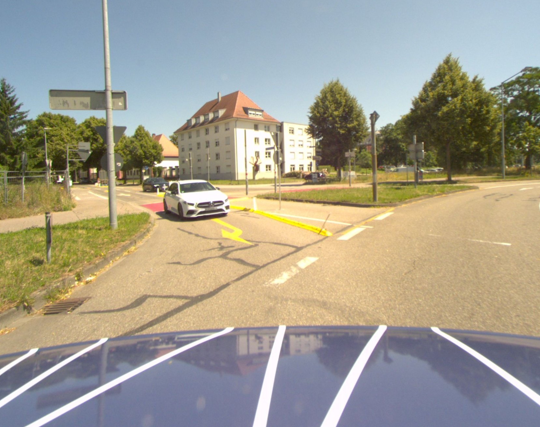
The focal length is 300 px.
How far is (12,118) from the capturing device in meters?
48.2

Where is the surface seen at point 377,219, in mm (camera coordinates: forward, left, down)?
(9079, -3314, 161)

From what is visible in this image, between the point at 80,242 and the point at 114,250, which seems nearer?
the point at 114,250

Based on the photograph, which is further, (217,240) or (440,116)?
(440,116)

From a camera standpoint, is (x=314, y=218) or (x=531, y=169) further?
(x=531, y=169)

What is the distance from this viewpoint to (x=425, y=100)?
2637 centimetres

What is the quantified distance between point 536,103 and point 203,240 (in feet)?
165

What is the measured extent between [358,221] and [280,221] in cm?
242

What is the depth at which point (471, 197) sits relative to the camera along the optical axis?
13347 millimetres

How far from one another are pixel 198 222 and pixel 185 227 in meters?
0.89

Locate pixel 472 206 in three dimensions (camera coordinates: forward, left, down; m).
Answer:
(10.42, -7.31, -0.24)

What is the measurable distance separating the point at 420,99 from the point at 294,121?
3737 centimetres

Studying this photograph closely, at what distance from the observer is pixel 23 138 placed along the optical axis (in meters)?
51.6

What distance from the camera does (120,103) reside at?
325 inches

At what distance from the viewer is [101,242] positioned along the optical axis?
763cm

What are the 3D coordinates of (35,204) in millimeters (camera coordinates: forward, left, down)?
(13719, 10389, -454)

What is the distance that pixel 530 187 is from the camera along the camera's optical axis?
1651 centimetres

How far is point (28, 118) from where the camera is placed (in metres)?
51.3

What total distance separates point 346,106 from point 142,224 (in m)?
26.3

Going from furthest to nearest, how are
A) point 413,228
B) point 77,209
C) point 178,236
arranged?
1. point 77,209
2. point 178,236
3. point 413,228

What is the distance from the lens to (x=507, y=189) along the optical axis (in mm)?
16091

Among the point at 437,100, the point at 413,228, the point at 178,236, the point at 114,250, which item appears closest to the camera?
the point at 114,250

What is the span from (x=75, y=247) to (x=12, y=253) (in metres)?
1.22
